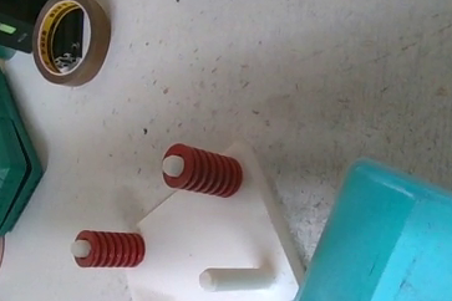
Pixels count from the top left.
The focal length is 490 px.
1. Could you work out the distance between the white base plate at column 194, row 233 and the red spring at column 208, row 173 in centimetres?
6.7 cm
2. Would a ruler show the red spring at column 208, row 173 as wider than 7 cm? Answer yes or no.
no
